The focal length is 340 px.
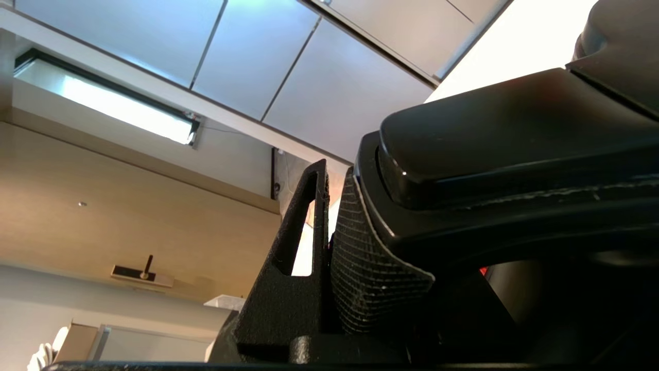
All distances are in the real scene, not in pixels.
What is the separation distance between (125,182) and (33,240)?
28.47 inches

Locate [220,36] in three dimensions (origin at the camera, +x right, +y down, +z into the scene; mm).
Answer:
(-475, -666, 1421)

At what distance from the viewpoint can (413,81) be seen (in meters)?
1.755

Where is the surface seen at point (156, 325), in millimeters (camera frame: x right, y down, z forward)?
(-1079, 829, 2038)

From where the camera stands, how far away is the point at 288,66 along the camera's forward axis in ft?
5.172

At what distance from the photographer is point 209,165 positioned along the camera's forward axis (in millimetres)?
3389

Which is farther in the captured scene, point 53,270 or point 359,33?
point 53,270

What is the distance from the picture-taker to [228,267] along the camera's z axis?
2.600m

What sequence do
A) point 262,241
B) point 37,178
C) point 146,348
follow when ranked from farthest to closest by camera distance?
point 262,241 > point 37,178 > point 146,348

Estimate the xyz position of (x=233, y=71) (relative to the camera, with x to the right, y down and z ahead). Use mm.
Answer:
(-452, -559, 1544)

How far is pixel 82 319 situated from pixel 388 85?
213.7 cm

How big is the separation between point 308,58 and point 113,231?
1792 mm

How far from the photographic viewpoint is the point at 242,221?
2.981 m

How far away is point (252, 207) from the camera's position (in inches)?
124.65

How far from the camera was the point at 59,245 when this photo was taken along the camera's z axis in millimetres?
2018

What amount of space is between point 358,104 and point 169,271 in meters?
1.714

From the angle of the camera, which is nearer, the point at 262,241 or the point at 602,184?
the point at 602,184

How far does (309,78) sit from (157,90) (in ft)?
2.344

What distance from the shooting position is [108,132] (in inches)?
113.69

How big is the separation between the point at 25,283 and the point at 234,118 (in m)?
1.496

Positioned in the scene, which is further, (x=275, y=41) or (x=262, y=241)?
(x=262, y=241)

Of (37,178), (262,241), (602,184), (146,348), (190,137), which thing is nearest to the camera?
(602,184)

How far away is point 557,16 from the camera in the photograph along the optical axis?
1.213 feet
